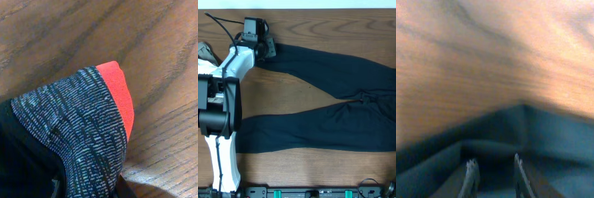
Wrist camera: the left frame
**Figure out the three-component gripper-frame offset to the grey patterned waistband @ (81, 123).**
0.0 inches left, 1.3 inches up and 0.0 inches forward

